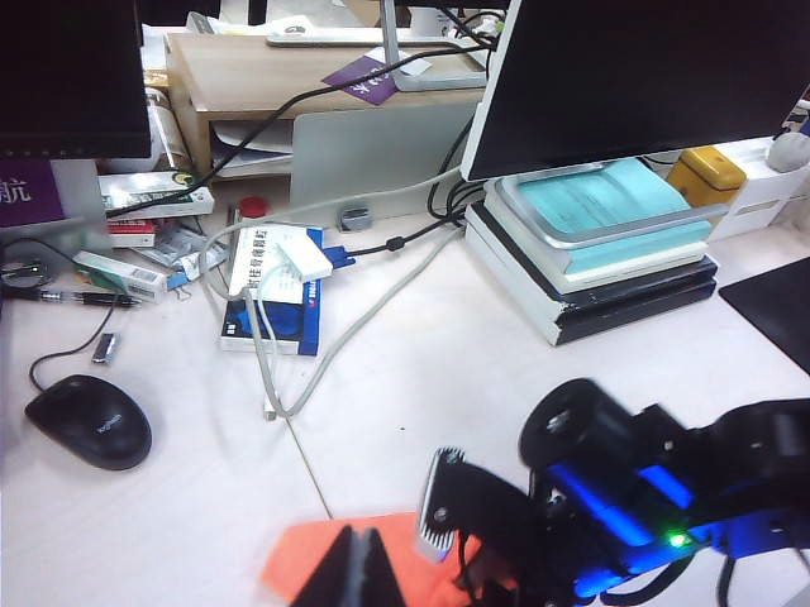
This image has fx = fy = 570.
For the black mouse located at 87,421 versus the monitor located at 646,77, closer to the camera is the black mouse.
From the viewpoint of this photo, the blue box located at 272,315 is 60.2 cm away.
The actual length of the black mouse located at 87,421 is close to 10.6 cm.
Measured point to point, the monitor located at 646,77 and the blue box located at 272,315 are 45.2 cm apart.
